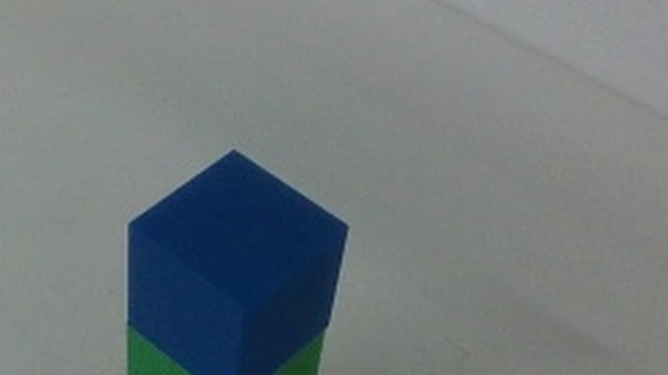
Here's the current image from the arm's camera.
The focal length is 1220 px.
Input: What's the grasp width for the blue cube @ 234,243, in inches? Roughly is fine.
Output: 3 inches.
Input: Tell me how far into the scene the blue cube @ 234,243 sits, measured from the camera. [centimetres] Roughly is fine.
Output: 38 centimetres.
